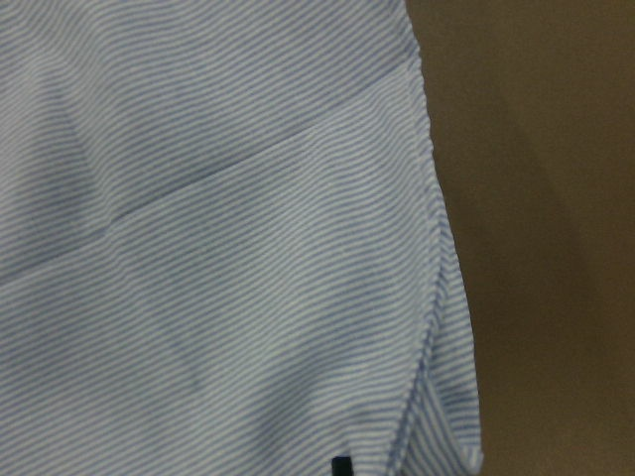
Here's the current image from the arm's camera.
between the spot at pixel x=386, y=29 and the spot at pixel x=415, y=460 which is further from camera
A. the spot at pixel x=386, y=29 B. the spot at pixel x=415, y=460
A.
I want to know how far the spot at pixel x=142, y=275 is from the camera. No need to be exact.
7 inches
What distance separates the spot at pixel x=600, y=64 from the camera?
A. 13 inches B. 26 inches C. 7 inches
C.
